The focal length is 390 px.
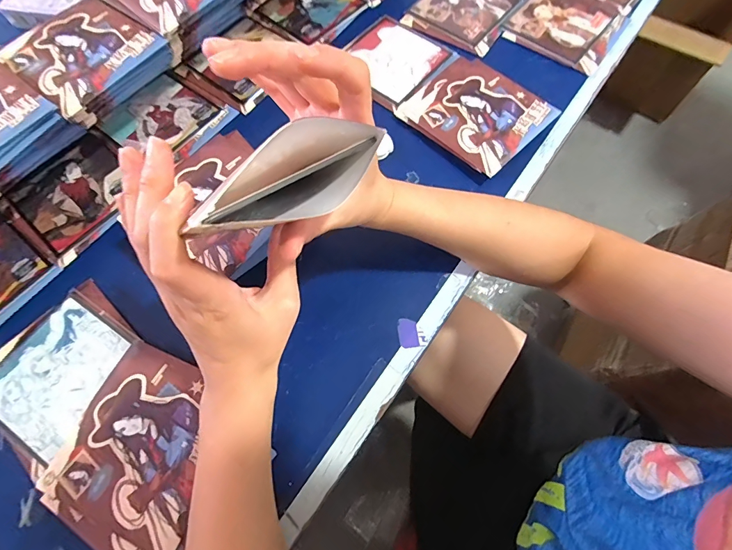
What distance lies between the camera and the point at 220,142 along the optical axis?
0.37 m

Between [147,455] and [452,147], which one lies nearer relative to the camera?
[147,455]

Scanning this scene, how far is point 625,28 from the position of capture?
1.487ft

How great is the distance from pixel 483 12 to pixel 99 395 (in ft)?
1.90

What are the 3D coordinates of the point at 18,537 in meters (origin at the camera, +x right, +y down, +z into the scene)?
(-0.257, 0.195, 0.308)

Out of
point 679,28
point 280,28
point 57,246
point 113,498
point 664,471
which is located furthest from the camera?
point 679,28

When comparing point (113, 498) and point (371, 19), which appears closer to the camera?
point (113, 498)

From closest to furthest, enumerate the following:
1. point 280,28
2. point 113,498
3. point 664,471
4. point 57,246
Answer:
point 664,471 → point 113,498 → point 57,246 → point 280,28

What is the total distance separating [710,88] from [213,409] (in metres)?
1.90

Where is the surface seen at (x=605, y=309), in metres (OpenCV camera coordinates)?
(0.196, 0.028, 0.309)

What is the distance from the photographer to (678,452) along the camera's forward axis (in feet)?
0.73

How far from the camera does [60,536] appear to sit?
0.31 m

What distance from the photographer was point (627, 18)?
1.508 feet

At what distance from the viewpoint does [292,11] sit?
1.619 feet

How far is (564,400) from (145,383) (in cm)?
42.7

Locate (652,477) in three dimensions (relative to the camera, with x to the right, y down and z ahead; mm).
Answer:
(176, 124, 235)

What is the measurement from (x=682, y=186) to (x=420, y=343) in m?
1.33

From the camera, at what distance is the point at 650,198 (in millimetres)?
1203

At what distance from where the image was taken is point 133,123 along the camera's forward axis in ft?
1.43

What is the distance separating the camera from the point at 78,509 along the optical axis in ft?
0.97

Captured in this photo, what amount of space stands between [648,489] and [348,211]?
0.829 ft

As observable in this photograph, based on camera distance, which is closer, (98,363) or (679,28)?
(98,363)

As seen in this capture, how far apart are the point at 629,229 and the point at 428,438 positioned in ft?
3.64
